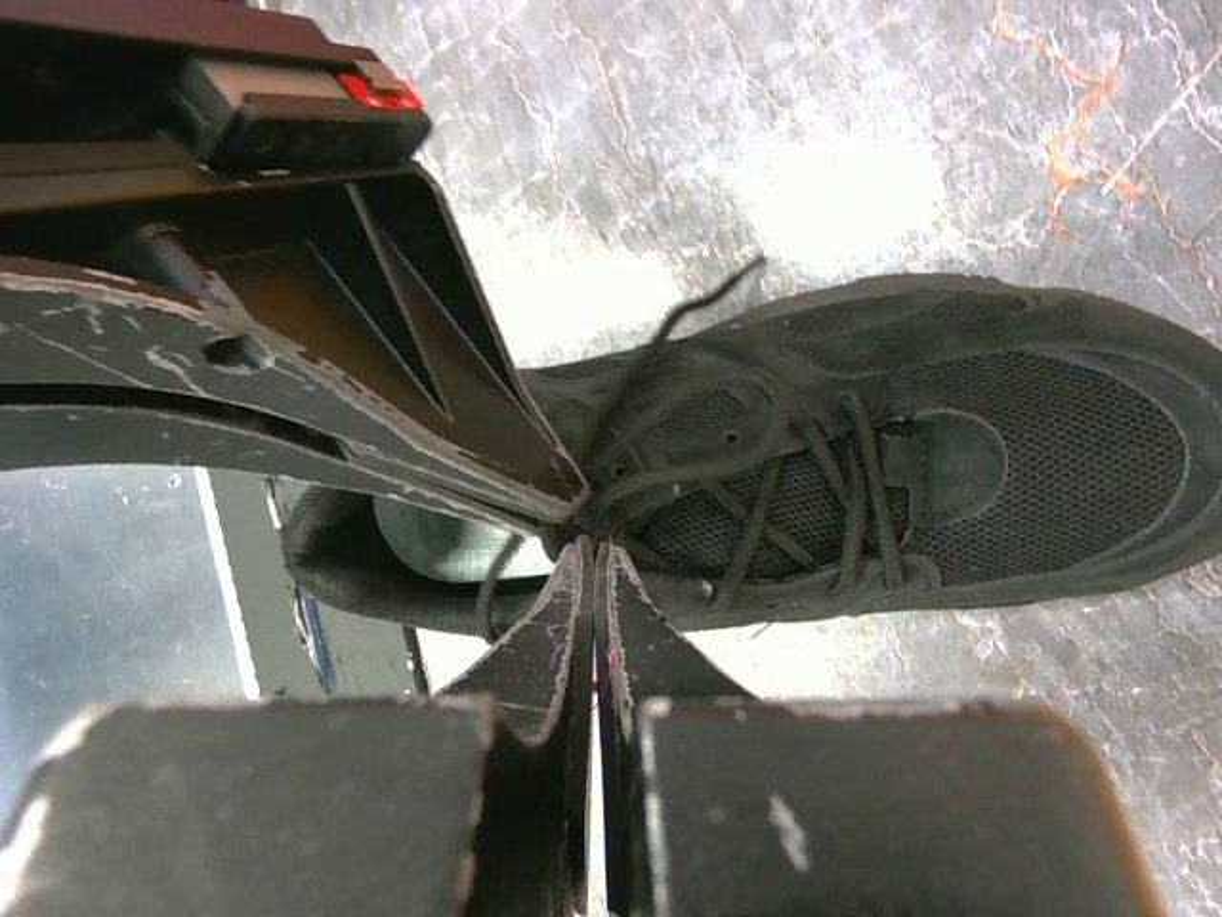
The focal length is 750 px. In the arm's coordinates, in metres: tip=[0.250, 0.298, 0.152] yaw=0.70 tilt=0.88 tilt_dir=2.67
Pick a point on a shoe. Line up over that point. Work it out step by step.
Shoe: pixel (919, 440)
Spot straight below the gripper: (673, 531)
Error right in the picture ≈ 0.056 m
Error up in the picture ≈ 0.022 m
Picture right, in the arm's axes = (cos(yaw), sin(yaw)) = (cos(0.70), sin(0.70)) = (0.765, 0.644)
Picture up, in the arm's axes = (-sin(yaw), cos(yaw)) = (-0.644, 0.765)
Move = error right × picture right + error up × picture up = 0.056 × (0.765, 0.644) + 0.022 × (-0.644, 0.765) = (0.029, 0.053) m
Target = tip + move = (0.250, 0.298) + (0.029, 0.053) = (0.279, 0.351) m
Distance to move = √(0.029² + 0.053²) = 0.060 m
Lined up before moving (within 0.02 m)? 0.060 ≥ 0.02, so no
